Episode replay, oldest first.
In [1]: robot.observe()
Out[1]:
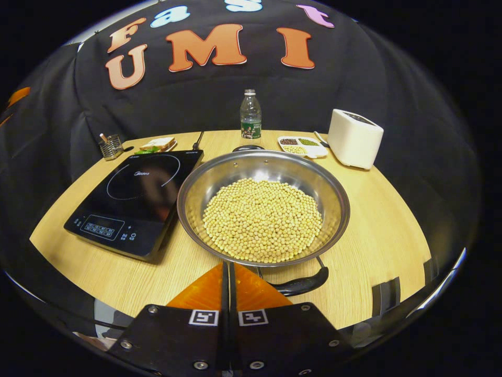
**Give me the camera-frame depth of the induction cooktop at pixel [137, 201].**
23.3 cm.

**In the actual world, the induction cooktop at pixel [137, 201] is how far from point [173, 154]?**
19.1 cm.

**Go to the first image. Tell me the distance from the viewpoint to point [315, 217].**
25.1 cm.

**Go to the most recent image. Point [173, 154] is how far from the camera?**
38.0 cm.

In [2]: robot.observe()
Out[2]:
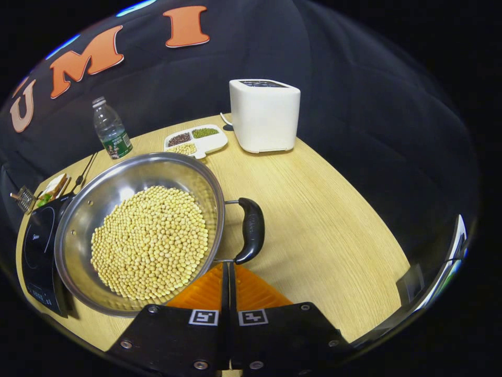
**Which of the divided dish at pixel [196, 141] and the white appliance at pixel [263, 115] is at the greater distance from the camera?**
The divided dish.

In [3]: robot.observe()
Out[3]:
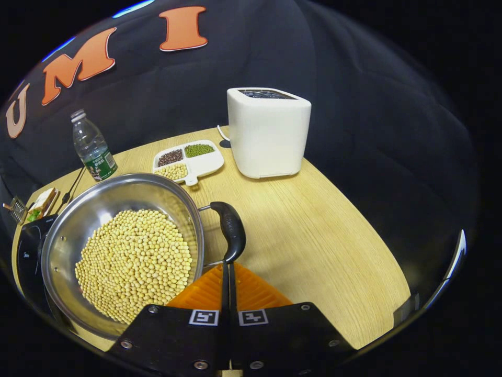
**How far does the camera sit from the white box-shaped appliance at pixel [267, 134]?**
22.6 cm.

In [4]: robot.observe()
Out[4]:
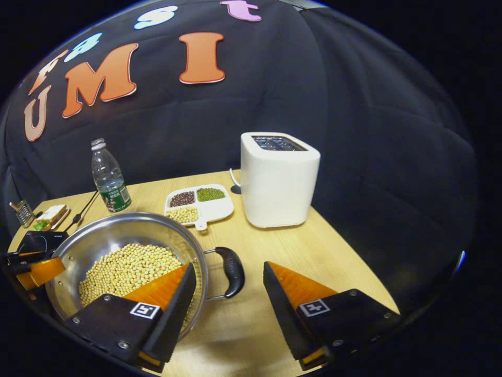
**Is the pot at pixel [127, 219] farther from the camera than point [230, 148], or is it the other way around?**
Point [230, 148].

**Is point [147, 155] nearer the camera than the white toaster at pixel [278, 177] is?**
Nope.

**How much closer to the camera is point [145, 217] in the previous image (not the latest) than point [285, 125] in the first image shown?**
51.9 cm.

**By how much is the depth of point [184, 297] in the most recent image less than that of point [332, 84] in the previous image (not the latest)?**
38.2 cm.

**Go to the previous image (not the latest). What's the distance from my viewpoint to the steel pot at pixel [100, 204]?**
18.9 cm.

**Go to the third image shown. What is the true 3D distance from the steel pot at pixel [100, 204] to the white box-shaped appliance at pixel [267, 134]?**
29.4 cm.

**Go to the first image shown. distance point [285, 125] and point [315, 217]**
61.4 cm.

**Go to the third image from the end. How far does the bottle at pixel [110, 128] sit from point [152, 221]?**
22.5 cm.

